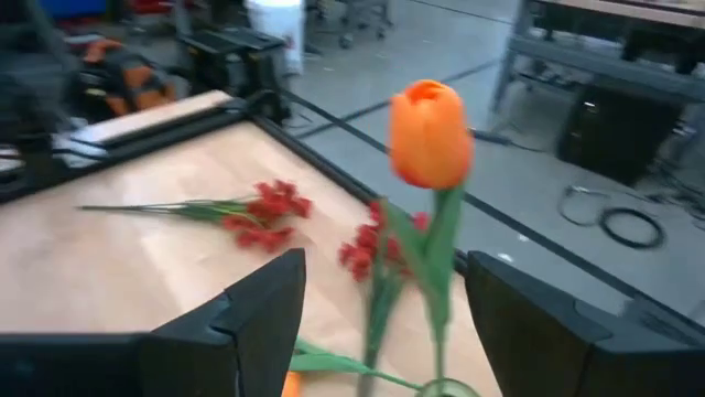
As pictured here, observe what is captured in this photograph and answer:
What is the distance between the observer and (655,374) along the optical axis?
0.047m

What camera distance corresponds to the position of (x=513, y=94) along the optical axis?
9.468 ft

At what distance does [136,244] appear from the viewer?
50.1 cm

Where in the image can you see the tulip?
[432, 132]

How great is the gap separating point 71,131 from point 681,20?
2431mm

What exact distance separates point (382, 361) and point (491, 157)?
6.815ft

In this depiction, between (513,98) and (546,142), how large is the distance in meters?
0.646

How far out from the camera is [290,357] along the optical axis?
0.089 metres

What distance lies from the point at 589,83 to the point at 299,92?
1983 mm

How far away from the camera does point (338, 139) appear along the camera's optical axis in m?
2.331

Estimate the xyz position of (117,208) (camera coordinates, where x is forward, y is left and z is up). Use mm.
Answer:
(555, 374, -14)

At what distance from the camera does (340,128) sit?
244.2cm

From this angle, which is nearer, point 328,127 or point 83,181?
point 83,181

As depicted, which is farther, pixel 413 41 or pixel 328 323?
pixel 413 41

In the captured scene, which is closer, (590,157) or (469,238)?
(469,238)

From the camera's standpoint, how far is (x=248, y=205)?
1.699 feet

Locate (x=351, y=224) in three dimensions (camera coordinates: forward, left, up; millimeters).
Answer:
(544, 5, -37)

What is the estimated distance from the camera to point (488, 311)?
90mm
